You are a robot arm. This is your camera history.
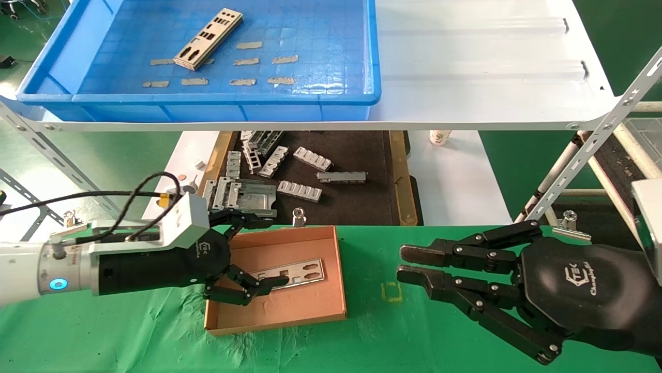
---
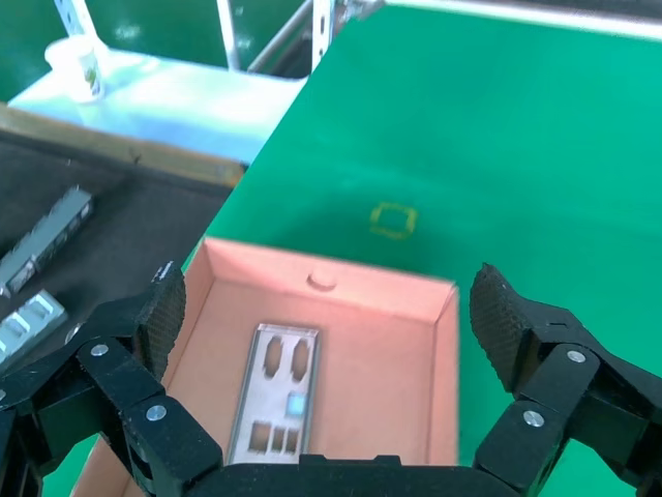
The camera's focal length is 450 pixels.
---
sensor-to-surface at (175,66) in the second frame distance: 81.4 cm
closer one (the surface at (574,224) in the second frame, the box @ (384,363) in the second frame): The box @ (384,363) in the second frame
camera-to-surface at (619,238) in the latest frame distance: 41.4 cm
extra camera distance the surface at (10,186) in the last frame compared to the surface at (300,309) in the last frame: 17.1 cm
